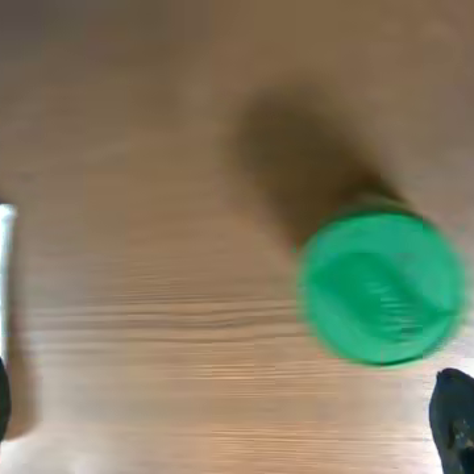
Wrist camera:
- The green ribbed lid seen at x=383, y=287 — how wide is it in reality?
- Roughly 62 mm
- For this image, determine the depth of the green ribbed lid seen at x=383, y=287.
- Roughly 167 mm
